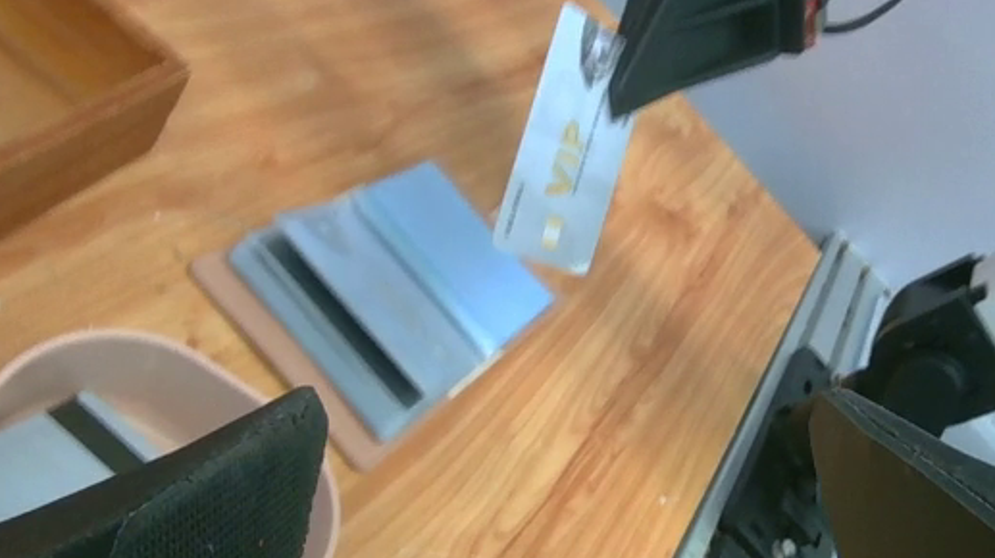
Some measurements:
aligned with the white credit card at (574,141) within 3 centimeters? Return a boolean.
False

Is the white credit card at (574,141) beyond where the jaws end up after a 30 centimeters advance along their pointing direction? Return a boolean.
False

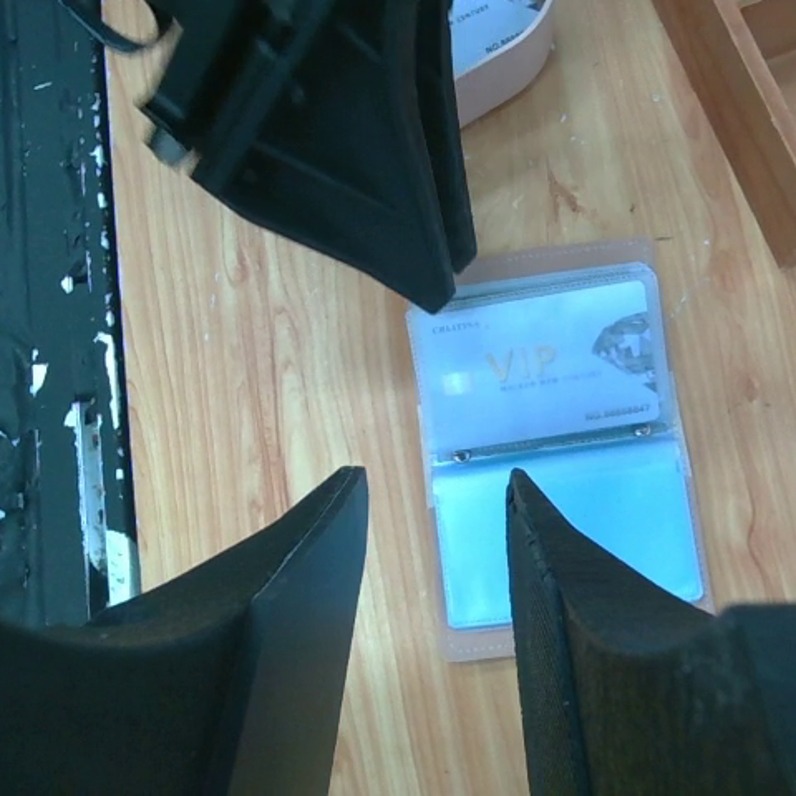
Is the white credit card at (534,365) beyond where the jaws end up after a 6 centimeters advance along their pointing direction? Return a boolean.
True

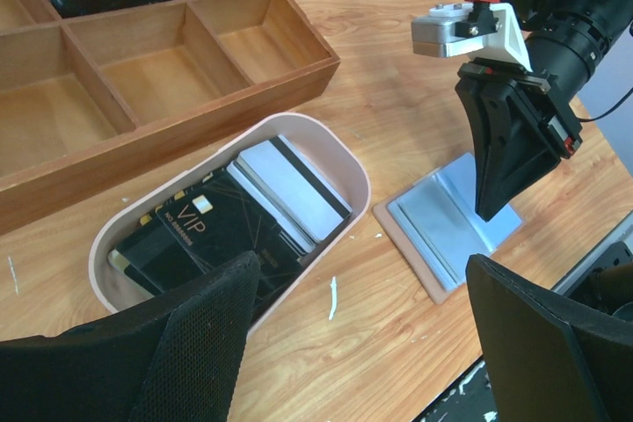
Is the white scrap at (334,286) beyond where the jaws end up after a 9.9 centimeters advance along their pointing direction? Return a boolean.
False

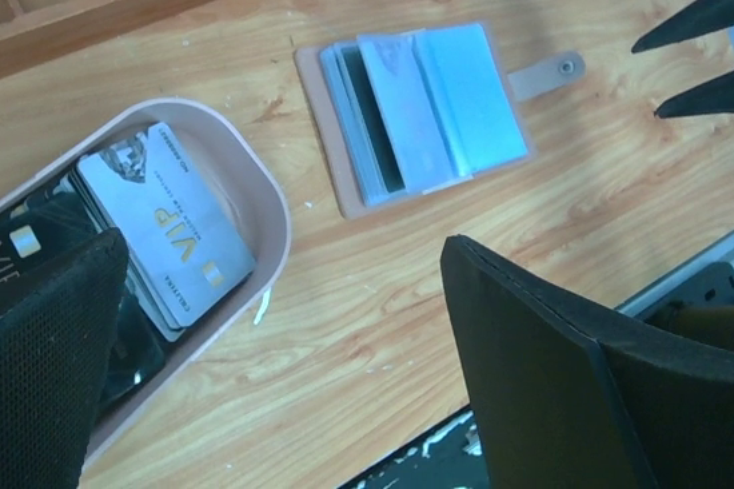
Is the card holder at (413,95) beyond where the jaws end up after a 10 centimeters advance along their pointing direction? Return a boolean.
True

